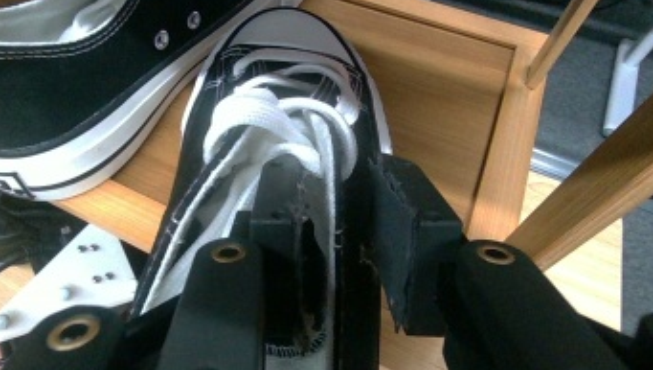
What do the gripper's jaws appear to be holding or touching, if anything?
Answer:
The gripper's jaws are positioned over a shoe and appear to be around its side edge, near the laces.
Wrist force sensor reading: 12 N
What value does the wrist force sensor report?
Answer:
12 N
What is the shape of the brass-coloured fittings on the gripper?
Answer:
The brass-coloured fittings are round and ring-like.
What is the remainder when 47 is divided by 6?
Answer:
The remainder is 5.
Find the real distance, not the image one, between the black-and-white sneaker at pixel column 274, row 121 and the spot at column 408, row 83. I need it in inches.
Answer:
~5.8 inches
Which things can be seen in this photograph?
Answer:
The photograph shows two shoes, a black gripper, a wooden surface with wooden bars, a white metal plate with holes, and a dark grey floor area.
